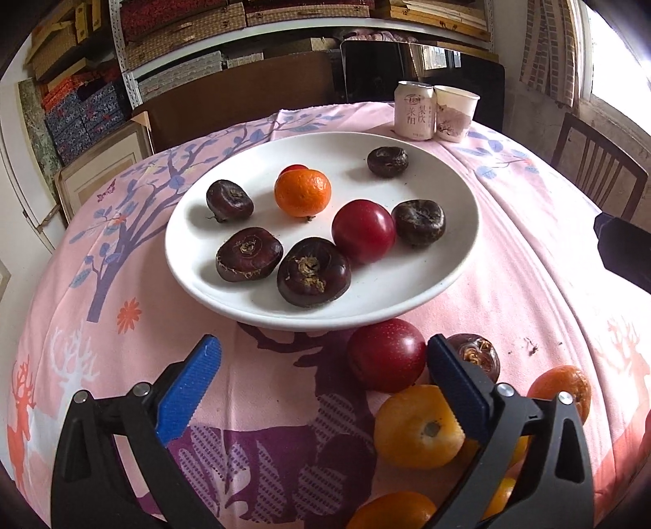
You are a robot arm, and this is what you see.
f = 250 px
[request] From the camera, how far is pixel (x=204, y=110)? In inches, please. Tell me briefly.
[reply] Measured from the camera, pixel (x=204, y=110) is 31.8 inches away.
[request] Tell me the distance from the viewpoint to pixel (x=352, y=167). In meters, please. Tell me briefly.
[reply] The range from the camera to pixel (x=352, y=167) is 0.259 meters.
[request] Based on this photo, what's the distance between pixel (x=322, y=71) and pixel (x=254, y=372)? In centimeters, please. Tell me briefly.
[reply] The distance from pixel (x=322, y=71) to pixel (x=254, y=372) is 110.9 centimeters.
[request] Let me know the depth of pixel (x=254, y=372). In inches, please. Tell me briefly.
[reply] From the viewpoint of this photo, pixel (x=254, y=372) is 5.1 inches away.
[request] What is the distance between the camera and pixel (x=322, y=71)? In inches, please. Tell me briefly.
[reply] The distance between the lens and pixel (x=322, y=71) is 31.7 inches.
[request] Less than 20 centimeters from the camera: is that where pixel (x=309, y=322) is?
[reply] yes
